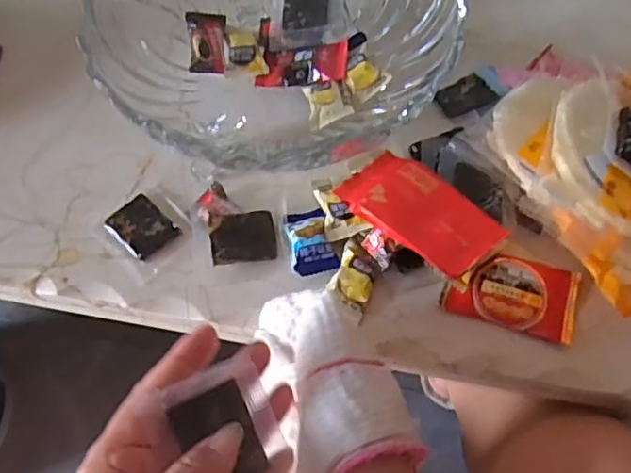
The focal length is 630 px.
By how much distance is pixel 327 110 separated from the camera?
0.414 meters

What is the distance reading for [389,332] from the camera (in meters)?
0.384

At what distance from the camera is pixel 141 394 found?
0.892 ft

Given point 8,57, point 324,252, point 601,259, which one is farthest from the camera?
point 8,57

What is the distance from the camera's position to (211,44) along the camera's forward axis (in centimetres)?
44.0

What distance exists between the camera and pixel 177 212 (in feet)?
1.383

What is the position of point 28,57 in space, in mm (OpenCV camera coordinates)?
(-225, -141, 494)

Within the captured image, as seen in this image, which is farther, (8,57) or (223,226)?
(8,57)

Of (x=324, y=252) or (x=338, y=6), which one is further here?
(x=338, y=6)

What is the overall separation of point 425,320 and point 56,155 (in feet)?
0.930

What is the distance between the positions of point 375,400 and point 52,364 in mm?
835

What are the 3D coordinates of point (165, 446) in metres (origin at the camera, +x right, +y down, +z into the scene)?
(-0.064, 0.089, 0.267)

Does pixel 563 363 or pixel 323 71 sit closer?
pixel 563 363

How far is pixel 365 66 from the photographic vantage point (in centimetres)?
42.1

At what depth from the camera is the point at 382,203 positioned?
39.3cm

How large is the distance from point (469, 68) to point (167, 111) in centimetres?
23.0

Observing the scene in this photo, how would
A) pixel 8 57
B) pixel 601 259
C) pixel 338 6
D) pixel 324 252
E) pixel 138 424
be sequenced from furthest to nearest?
pixel 8 57, pixel 338 6, pixel 324 252, pixel 601 259, pixel 138 424

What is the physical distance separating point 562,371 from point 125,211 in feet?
0.966

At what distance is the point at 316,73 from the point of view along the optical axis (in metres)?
0.434

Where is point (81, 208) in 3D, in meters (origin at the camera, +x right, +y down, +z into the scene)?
(-0.159, -0.019, 0.428)

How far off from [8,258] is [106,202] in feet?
0.233

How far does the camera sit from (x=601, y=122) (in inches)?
14.17

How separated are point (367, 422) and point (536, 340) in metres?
0.152
